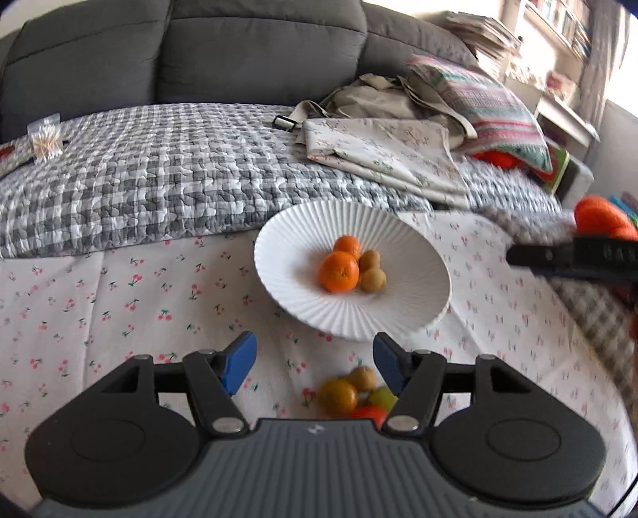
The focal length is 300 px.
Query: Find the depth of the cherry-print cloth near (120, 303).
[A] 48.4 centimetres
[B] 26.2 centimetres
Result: B
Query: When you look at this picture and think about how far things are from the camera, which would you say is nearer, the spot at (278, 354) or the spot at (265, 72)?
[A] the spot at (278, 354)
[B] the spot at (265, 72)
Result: A
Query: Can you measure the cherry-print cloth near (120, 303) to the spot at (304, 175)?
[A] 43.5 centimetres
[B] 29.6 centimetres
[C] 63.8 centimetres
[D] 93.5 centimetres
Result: B
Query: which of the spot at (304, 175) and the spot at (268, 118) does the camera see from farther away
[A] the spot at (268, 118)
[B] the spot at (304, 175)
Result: A
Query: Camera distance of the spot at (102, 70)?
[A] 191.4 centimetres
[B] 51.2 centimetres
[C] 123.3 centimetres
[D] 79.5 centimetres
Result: B
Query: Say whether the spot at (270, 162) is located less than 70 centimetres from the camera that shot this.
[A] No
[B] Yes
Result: B
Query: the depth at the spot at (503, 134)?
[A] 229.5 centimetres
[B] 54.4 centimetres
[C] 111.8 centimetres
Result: B
